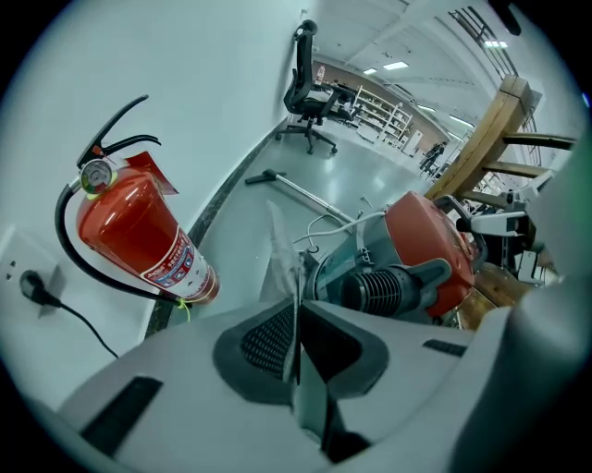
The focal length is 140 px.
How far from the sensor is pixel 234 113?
0.447m

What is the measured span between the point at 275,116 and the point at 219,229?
127.0cm

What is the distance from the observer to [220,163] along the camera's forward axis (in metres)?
0.503

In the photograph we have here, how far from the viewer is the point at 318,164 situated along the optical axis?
3.667 ft

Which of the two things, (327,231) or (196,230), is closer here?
(196,230)

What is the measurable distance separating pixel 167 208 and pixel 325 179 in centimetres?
98.7

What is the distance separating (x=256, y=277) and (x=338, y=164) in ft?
4.097

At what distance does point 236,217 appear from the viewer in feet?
1.943

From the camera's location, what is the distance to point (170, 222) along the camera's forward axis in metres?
0.177

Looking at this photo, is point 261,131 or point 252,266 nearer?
point 252,266

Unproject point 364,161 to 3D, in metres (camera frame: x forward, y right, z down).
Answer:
(1.577, 0.897, -0.946)

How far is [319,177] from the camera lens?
3.226 ft

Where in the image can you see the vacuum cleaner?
(430, 250)

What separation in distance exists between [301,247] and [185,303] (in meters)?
0.474

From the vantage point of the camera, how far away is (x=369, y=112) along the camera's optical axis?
4.447 metres

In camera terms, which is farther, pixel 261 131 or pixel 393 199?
pixel 393 199

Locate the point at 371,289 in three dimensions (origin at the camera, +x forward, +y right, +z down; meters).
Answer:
(0.125, 0.076, 0.056)

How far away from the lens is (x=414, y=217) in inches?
6.26
